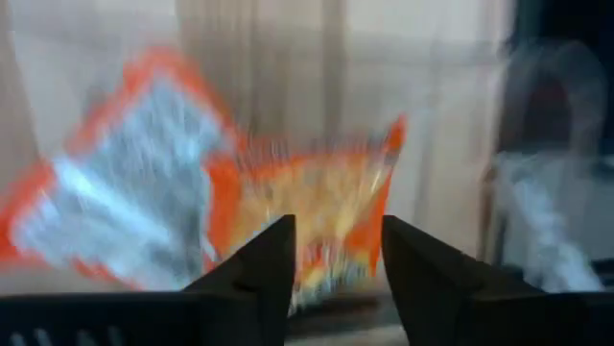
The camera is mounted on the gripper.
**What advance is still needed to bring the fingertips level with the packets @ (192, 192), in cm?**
8

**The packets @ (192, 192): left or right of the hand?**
left

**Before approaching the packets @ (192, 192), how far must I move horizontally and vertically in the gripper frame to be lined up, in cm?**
left by 8; down by 2

